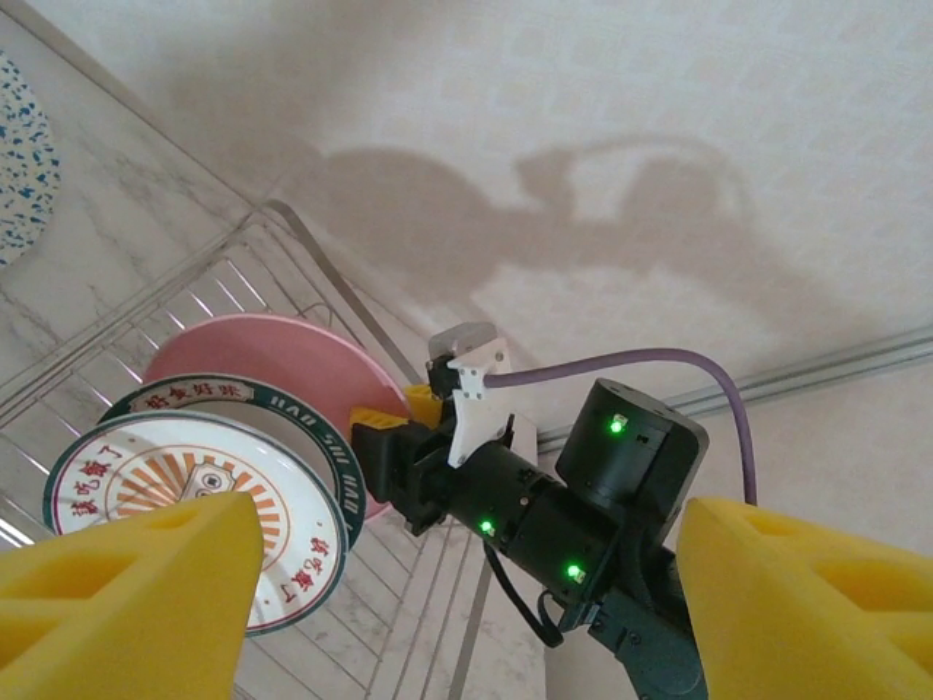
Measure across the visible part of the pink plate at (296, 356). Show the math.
Real size ≈ 15.2 cm
Edges: (174, 337), (403, 400)
Apparent size = √((403 − 174)² + (400 − 337)²) = 238 px
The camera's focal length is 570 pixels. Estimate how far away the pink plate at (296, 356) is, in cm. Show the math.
Depth = focal length × real size / apparent size = 570 × 15.2 / 238 = 36.4 cm
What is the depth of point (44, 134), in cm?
42.6
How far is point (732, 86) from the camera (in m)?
0.470
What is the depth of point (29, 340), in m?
0.393
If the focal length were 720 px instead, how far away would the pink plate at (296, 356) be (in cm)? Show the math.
Depth = focal length × real size / apparent size = 720 × 15.2 / 238 = 46.0 cm
